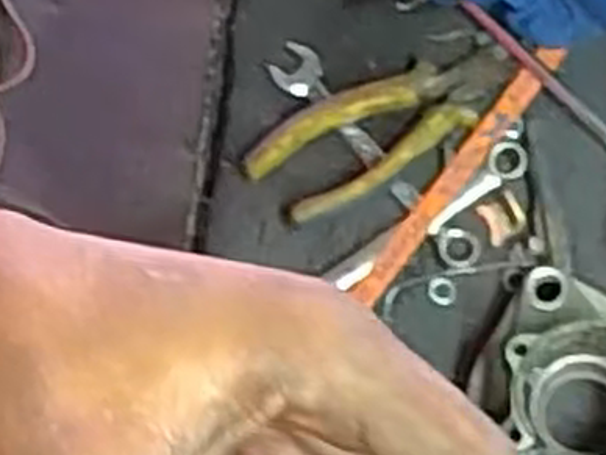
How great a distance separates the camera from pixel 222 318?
0.247 m

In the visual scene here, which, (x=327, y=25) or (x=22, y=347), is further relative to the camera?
(x=327, y=25)

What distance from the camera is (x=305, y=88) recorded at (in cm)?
62.2

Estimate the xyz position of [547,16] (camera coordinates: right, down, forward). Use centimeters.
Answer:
(12.4, -10.7, 61.1)

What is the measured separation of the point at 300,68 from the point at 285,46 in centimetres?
1.6

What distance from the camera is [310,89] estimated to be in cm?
62.3

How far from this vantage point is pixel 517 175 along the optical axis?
59.9 cm

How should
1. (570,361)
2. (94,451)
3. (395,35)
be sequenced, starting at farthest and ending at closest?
(395,35) → (570,361) → (94,451)

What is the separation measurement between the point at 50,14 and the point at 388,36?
111.3 cm

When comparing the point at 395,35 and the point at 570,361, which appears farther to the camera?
the point at 395,35

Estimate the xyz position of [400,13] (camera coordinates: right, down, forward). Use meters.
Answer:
(0.052, -0.113, 0.643)

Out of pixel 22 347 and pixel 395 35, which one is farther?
pixel 395 35

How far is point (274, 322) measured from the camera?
0.245 metres

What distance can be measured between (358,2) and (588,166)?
0.153 meters

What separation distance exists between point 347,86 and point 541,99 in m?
0.100

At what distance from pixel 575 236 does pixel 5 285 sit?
388 mm

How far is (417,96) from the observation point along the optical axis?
609mm

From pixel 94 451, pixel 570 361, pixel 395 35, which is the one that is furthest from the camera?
pixel 395 35

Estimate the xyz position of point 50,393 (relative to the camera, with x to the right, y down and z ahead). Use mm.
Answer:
(-51, 33, 238)

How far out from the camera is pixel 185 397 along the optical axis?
243 millimetres

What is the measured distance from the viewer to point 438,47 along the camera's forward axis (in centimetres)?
63.0

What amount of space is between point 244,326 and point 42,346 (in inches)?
1.63

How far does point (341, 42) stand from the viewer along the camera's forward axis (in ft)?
2.097
